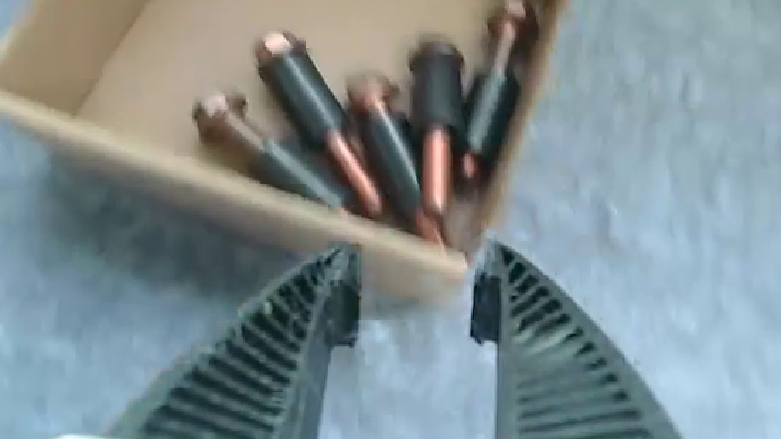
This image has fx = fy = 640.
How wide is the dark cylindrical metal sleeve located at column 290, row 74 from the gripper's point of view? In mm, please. 16 mm.
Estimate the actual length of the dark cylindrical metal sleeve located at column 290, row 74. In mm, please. 34 mm.
